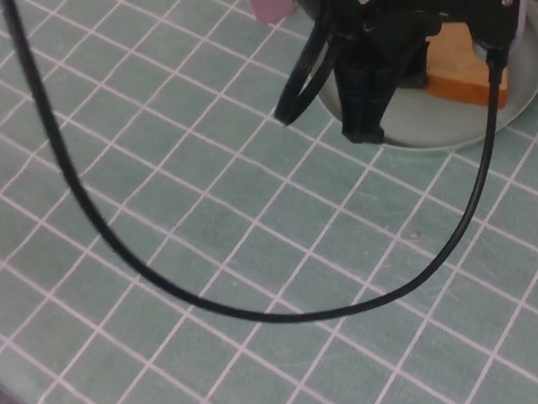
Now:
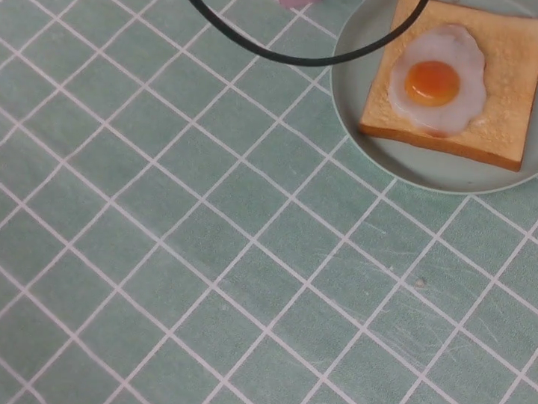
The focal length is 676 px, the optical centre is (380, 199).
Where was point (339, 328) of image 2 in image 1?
[344, 287]
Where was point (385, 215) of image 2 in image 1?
[374, 183]
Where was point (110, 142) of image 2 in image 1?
[116, 158]
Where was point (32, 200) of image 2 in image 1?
[50, 217]
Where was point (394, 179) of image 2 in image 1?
[380, 150]
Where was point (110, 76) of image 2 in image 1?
[112, 103]
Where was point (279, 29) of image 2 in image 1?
[260, 42]
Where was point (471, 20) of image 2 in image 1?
hidden
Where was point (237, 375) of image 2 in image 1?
[254, 341]
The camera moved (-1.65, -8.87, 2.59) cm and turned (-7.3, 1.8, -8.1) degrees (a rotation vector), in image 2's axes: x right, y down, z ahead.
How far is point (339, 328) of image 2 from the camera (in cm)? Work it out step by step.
Match in image 1: (344, 287)
Lens distortion: small
Corrected for the turn = (344, 287) rotated by (7.3, -1.8, 8.1) degrees = (317, 193)
Disparity in y = 193 - 328 = -135 px
Pixels from centre = 193 - 199 = -6 px
Depth = (focal length * move down - pixels from centre * move ahead) / disparity = (676 * (-8.87) - (-6) * 2.59) / (-135) = (-5996.12 - (-15.54)) / (-135) = -5980.58 / (-135) = 44.3 cm
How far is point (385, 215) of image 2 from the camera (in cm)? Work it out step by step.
Match in image 1: (374, 183)
Lens distortion: small
Corrected for the turn = (374, 183) rotated by (7.3, -1.8, 8.1) degrees = (361, 94)
Disparity in y = 94 - 215 = -121 px
Pixels from centre = 94 - 199 = -105 px
Depth = (focal length * move down - pixels from centre * move ahead) / disparity = (676 * (-8.87) - (-105) * 2.59) / (-121) = (-5996.12 - (-271.95)) / (-121) = -5724.17 / (-121) = 47.3 cm
